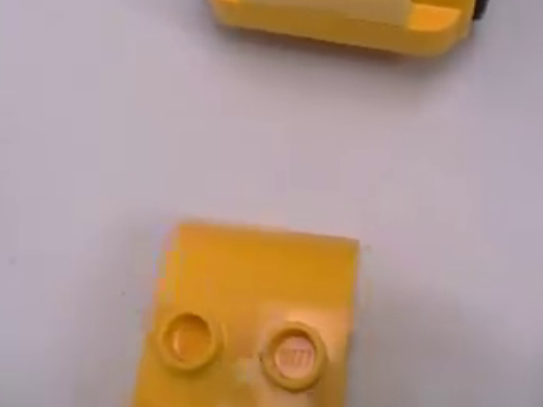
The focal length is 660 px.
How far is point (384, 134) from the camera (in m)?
0.14
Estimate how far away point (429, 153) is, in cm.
13.2
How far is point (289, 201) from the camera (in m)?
0.13
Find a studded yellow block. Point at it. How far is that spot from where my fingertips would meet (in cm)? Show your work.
Where the fingertips would meet: pixel (277, 360), depth ≈ 9.5 cm
Studded yellow block: pixel (238, 397), depth ≈ 9.6 cm
Ahead = object depth - fingertip depth = 9.6 - 9.5 = 0.1 cm
Right of the fingertips ≈ -0.6 cm
Down from the fingertips ≈ 0.6 cm
Distance = √(ahead² + right² + down²) = √(0.1² + (-0.6)² + 0.6²) = 0.9 cm
